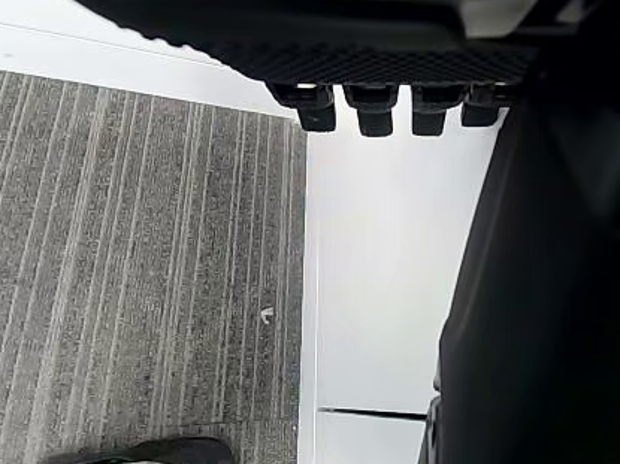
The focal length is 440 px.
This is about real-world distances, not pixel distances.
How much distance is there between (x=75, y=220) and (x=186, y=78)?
0.745ft

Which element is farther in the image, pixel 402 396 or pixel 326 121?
pixel 402 396

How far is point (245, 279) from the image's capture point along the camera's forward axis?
2.047ft

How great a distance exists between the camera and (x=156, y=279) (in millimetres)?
604

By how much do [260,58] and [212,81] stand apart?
617 mm

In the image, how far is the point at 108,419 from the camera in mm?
551

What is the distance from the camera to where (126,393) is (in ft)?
1.845

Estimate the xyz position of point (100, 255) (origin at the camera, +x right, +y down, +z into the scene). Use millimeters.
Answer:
(-249, 27, 602)

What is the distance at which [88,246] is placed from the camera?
0.602 m

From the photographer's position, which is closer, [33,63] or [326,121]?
[326,121]

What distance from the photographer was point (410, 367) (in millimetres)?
267

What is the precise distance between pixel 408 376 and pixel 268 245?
1.307 ft

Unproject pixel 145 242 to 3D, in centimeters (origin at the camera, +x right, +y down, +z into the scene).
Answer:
(-20.4, 1.1, 61.6)

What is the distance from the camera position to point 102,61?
0.616 m

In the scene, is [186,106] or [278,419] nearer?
[278,419]

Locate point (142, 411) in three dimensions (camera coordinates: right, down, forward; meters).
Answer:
(-0.184, 0.201, 0.559)

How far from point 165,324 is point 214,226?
137mm

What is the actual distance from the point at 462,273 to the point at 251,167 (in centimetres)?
62.4

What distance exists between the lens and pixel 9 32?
0.572 metres

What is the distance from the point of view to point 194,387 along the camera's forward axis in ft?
1.888

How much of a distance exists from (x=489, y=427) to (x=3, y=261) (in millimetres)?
639

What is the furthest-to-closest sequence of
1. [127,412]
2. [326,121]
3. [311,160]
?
1. [311,160]
2. [127,412]
3. [326,121]

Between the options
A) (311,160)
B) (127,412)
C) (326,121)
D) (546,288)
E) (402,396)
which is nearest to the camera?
(546,288)
